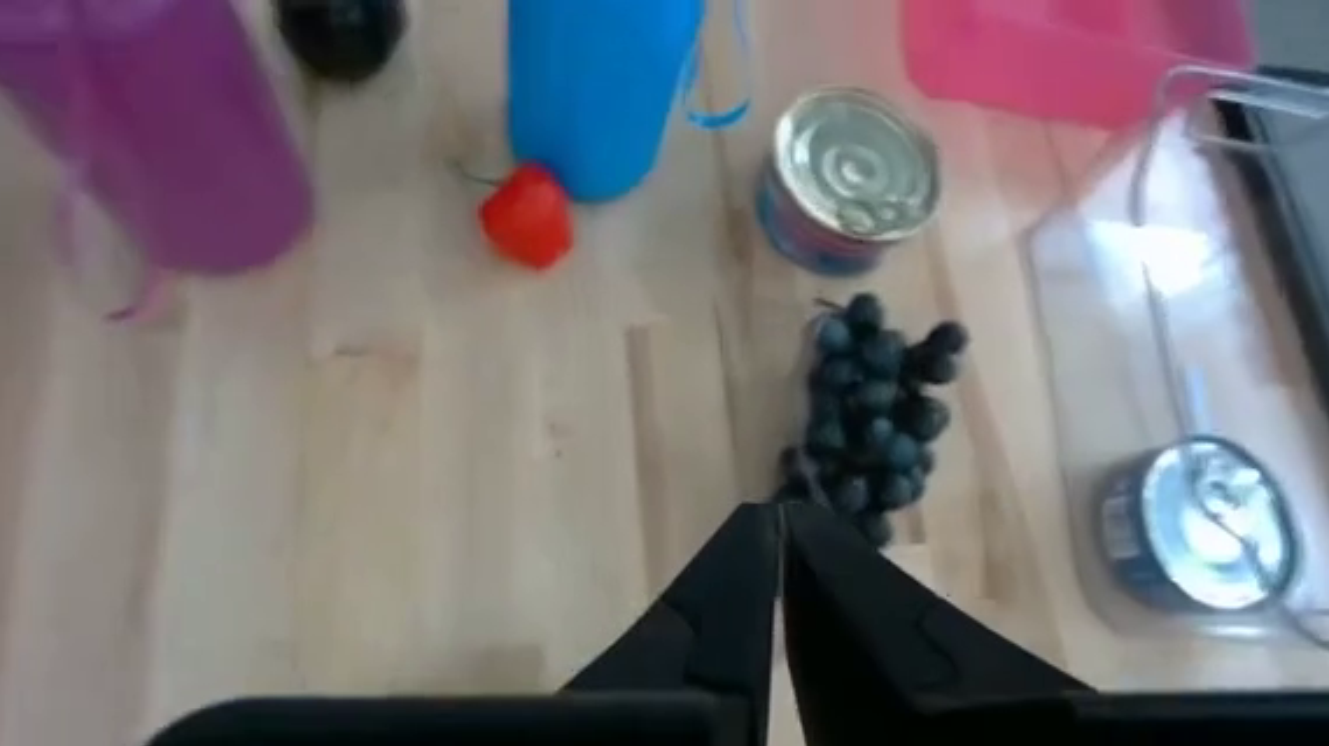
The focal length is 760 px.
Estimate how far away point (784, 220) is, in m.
0.360
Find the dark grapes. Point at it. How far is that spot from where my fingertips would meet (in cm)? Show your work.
Where the fingertips would meet: pixel (791, 544), depth ≈ 10.9 cm
Dark grapes: pixel (875, 418), depth ≈ 32.0 cm
Forward = object depth − fingertip depth = 32.0 − 10.9 = 21.1 cm
Right of the fingertips ≈ 5.6 cm
Down from the fingertips ≈ -1.7 cm
Total distance = √(forward² + right² + down²) = √(21.1² + 5.6² + (-1.7)²) = 21.9 cm
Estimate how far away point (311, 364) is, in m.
0.308
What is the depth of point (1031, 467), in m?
0.379
